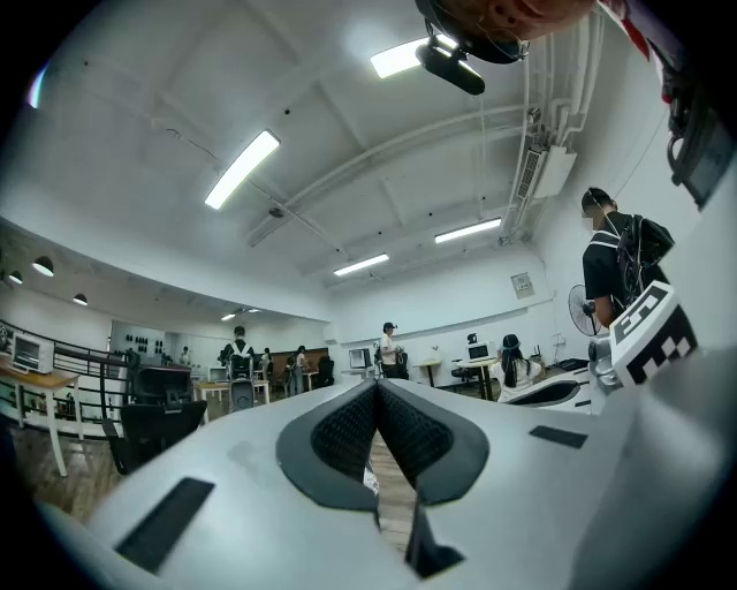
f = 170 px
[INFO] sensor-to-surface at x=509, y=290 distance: 10.6 ft.
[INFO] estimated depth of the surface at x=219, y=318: 15.8 ft.
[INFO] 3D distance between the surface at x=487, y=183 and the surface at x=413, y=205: 4.3 ft.
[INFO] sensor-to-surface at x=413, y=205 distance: 9.0 ft.
